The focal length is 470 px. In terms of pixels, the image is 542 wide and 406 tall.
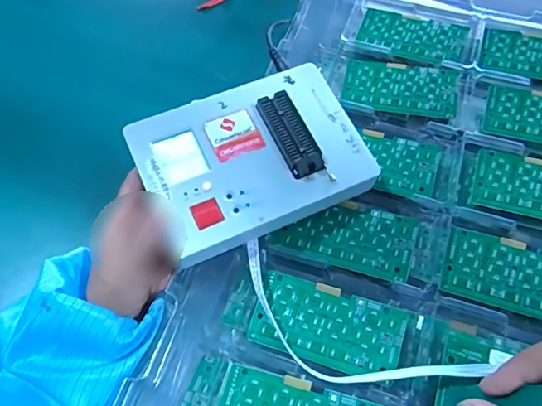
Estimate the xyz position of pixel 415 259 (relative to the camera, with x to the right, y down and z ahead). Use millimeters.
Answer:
(102, 40, 330)

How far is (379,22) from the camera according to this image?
436mm

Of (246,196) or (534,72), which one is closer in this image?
(246,196)

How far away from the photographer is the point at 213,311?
0.314 meters

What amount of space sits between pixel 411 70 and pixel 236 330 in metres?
0.261

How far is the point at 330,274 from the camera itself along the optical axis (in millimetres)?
322

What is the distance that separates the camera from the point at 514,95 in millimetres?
390

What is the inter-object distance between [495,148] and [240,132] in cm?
20.0

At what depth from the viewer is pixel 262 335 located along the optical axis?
0.982 feet

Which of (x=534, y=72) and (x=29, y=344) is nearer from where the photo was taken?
(x=29, y=344)

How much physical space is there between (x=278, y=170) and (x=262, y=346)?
115 mm

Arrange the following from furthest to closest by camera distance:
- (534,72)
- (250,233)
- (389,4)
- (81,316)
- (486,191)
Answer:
(389,4), (534,72), (486,191), (250,233), (81,316)

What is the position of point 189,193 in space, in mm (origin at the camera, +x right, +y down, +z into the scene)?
(-53, -6, 304)

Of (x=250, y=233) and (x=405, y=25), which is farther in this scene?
(x=405, y=25)

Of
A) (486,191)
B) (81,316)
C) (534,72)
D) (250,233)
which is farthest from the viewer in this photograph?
(534,72)

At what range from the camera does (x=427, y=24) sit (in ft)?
1.413

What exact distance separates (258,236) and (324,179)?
0.059 metres

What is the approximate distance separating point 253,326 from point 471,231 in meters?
0.165

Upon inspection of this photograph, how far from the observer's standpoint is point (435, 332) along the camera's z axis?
310 mm

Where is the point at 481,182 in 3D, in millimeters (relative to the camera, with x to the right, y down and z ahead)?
(158, -15, 354)

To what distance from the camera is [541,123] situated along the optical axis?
378 mm

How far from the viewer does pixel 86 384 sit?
0.904 feet

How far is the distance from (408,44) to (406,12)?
1.60 inches
